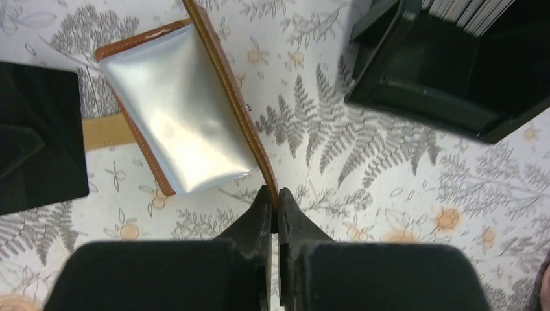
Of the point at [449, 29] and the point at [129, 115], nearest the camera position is the point at [129, 115].
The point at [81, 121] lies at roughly 18.9 cm from the camera.
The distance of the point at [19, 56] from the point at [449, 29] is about 31.4 cm.
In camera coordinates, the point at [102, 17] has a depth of 18.9 cm.
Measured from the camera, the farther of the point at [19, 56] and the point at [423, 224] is the point at [423, 224].
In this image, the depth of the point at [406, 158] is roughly 23.0 cm.
